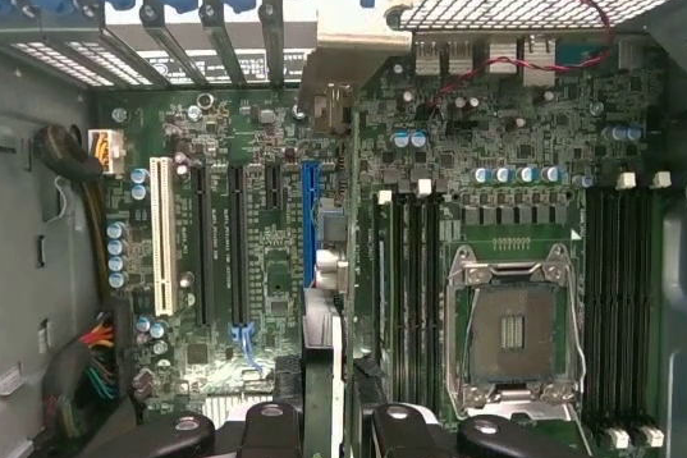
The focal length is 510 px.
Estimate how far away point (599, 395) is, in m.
0.296
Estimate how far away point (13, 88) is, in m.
0.204
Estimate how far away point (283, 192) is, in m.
0.284
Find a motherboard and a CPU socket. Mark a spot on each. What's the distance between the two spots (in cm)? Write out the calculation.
Motherboard: at (458, 216), depth ≈ 28.8 cm
CPU socket: at (512, 349), depth ≈ 29.2 cm
Gap in the image plane ≈ 8.4 cm
Depth gap = 29.2 - 28.8 = 0.4 cm
Total distance = sqrt(gap in the image plane^2 + depth gap^2) = sqrt(8.4^2 + 0.4^2) = 8.4 cm
